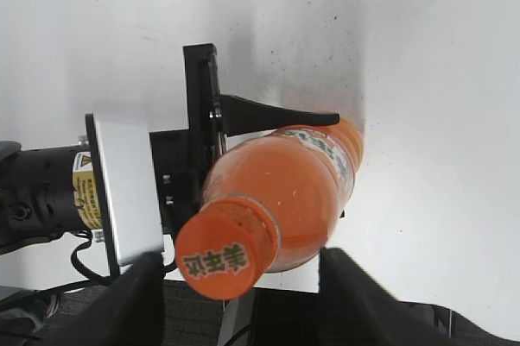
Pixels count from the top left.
Prompt: Compute the up-down displacement of the bottle from the gripper's pointing axis in the gripper frame. Report lengths in meters. Return JSON. Count down as positive.
Response: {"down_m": -0.007}

Prompt: Please estimate the fingertips' distance from the orange cap at column 227, row 245. Report lengths in meters. Return JSON.
Response: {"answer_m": 0.017}

Prompt: How much lateral travel brings the tool tip in line with the bottle (meters)? Return JSON. Use signs: + is right.
Response: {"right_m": 0.014}

Prompt: After a 0.07m push forward along its pointing axis, is the end effector still shy of the bottle? Return JSON.
Response: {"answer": false}

